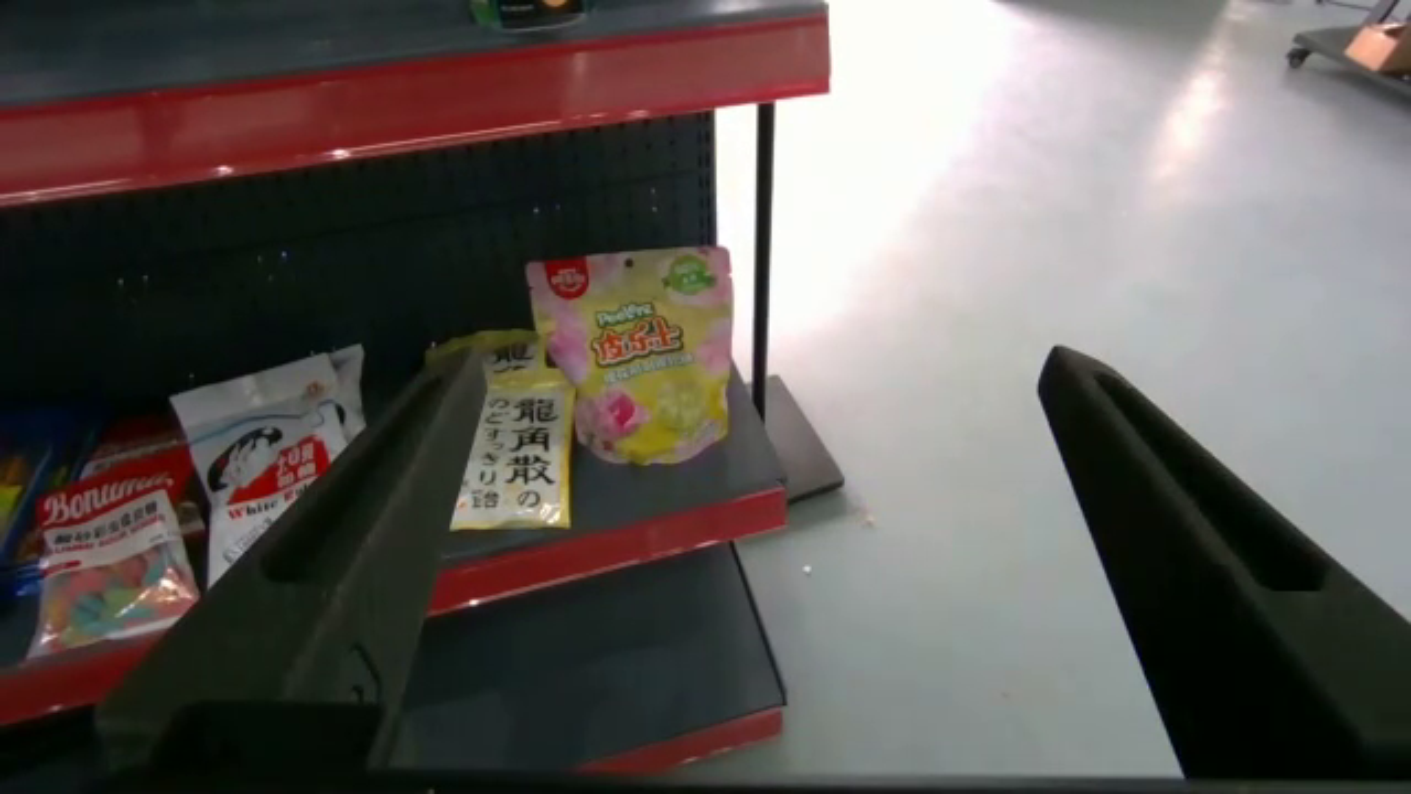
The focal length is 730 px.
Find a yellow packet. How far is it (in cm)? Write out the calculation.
Position in the image: (633, 309)
Edge pixels: (556, 364), (728, 351)
Size in pixels = √((728 − 556)² + (364 − 351)²) = 172 px
Real size ≈ 15.3 cm
Distance from the camera = focal length × real size ÷ size in pixels = 730 × 15.3 ÷ 172 = 64.9 cm
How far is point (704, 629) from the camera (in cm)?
102.8
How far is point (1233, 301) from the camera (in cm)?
177.1
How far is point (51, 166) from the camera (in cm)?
32.2
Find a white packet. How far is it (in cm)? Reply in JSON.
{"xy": [261, 426], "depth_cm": 67.9}
